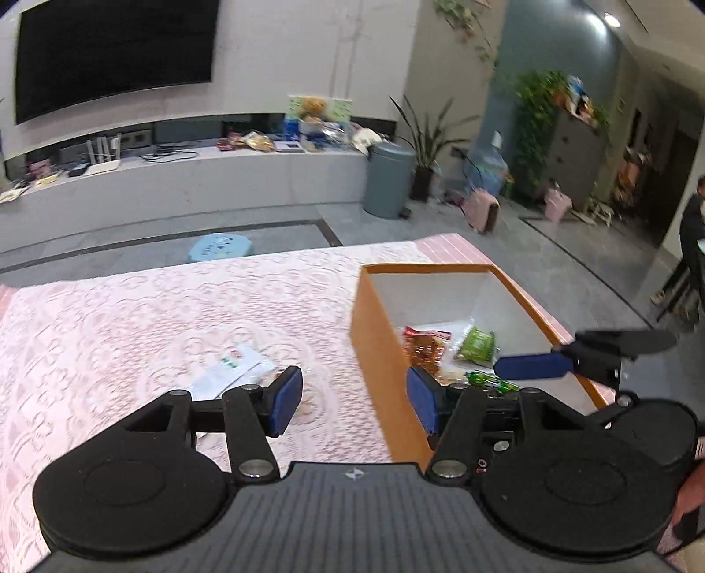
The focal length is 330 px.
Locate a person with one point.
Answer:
(694, 229)

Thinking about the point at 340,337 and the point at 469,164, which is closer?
the point at 340,337

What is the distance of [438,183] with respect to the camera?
2083mm

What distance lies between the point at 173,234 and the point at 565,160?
2.937 m

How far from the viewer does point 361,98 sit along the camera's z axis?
5.576 ft

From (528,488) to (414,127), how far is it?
2149mm

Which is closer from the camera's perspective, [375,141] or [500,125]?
[375,141]

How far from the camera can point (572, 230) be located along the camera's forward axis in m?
2.264

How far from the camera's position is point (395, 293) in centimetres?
44.2

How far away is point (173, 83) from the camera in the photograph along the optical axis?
1.175 meters

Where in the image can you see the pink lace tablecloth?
[132,318]

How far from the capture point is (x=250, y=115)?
5.142ft

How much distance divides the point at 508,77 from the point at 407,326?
2.429 meters

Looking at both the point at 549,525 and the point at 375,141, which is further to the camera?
the point at 375,141

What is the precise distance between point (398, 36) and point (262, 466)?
216.2cm

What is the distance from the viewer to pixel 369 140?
5.505 ft

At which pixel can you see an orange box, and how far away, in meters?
(375,353), 0.361 meters

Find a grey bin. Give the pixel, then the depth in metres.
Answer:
(388, 181), 1.637 metres

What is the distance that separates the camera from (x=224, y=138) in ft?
5.180

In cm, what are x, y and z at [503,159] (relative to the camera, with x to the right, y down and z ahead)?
(122.0, -110.7, 230.7)

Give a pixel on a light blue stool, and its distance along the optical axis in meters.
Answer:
(220, 247), 1.052 meters

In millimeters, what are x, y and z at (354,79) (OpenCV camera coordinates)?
(8, -1256, 1609)
